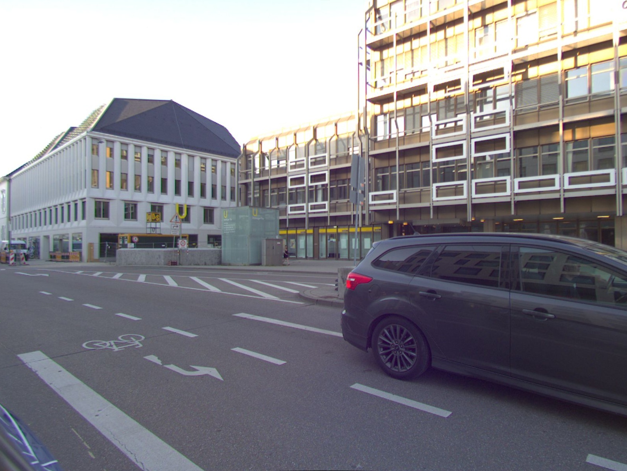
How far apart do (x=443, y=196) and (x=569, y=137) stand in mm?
7825

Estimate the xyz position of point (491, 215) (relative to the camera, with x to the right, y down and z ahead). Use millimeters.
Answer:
(11164, -1226, 24148)

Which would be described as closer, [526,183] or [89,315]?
[89,315]

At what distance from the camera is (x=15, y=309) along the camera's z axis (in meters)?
8.97

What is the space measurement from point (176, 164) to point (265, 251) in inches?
1205

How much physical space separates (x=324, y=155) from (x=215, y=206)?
887 inches

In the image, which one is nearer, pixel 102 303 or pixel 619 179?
pixel 102 303

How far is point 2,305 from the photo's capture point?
379 inches

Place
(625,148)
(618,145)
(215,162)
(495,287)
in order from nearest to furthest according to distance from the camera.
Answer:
(495,287), (618,145), (625,148), (215,162)

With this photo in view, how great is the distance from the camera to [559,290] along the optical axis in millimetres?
3655

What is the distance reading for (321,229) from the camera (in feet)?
121

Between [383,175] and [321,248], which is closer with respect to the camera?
[383,175]

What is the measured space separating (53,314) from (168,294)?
2.96 meters

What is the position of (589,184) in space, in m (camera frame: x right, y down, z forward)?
(14.53, -2.62, 20.01)

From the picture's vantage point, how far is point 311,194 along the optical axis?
1584 inches

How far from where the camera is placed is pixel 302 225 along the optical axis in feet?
124

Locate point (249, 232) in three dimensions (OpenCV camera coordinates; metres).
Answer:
(-4.48, -0.22, 27.43)

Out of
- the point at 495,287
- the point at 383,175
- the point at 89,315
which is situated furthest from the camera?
the point at 383,175

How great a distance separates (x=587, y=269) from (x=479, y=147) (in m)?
23.1

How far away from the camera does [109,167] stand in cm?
4305

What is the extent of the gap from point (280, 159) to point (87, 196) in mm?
20358

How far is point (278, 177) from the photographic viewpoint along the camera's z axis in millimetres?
38365

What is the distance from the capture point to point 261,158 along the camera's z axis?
41.5m
